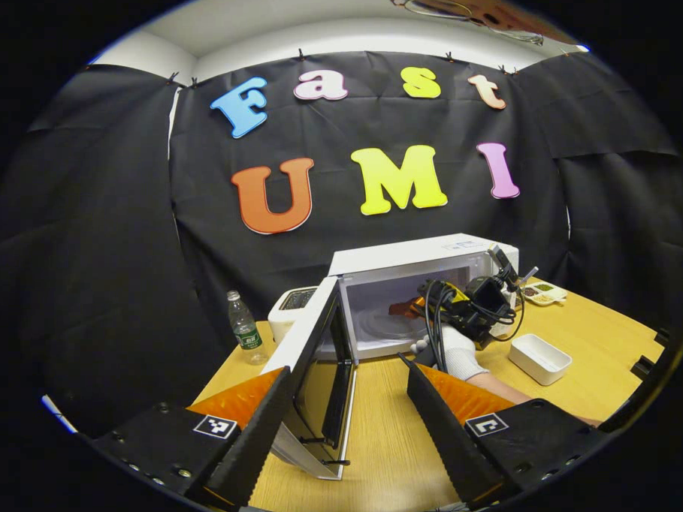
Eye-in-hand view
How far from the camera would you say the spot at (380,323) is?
About 0.555m.
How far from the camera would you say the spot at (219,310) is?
About 0.789m.
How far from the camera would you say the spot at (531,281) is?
About 0.653m.
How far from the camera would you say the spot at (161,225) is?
About 0.636m.
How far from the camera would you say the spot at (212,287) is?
About 0.778m.
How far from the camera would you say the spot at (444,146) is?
About 0.801m.
